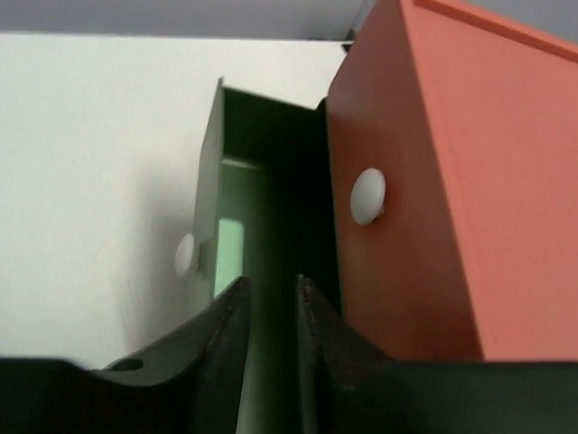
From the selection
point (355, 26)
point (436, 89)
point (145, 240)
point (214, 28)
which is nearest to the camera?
point (436, 89)

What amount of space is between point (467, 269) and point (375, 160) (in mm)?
65

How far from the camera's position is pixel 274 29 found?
21.54 inches

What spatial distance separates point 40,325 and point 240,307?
0.215 metres

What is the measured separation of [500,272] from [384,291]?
3.8cm

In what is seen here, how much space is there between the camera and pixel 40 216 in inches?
11.98

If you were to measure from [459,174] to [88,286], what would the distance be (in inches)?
10.00

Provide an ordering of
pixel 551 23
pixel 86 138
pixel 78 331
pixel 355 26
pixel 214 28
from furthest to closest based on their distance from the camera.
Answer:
pixel 355 26, pixel 214 28, pixel 551 23, pixel 86 138, pixel 78 331

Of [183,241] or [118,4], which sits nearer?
[183,241]

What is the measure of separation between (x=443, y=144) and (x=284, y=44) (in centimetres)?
40.4

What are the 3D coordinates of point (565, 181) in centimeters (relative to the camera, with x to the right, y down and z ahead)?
(10.1, -1.3, 15.6)

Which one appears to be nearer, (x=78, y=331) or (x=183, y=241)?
(x=183, y=241)

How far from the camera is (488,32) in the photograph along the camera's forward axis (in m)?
0.192

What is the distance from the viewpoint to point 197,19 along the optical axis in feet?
1.616

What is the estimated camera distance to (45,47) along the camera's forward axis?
14.90 inches

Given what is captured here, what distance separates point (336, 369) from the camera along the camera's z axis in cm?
7.2

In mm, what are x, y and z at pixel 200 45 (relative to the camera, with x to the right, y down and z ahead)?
(-90, -174, 448)

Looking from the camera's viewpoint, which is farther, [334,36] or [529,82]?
[334,36]

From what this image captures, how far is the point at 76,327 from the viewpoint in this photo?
27.7 centimetres

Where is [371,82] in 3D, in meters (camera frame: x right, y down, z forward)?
(0.034, -0.056, 0.181)

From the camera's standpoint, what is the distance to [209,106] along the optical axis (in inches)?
16.23

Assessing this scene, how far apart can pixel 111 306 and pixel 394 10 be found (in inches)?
9.69

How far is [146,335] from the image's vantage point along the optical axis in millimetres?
289
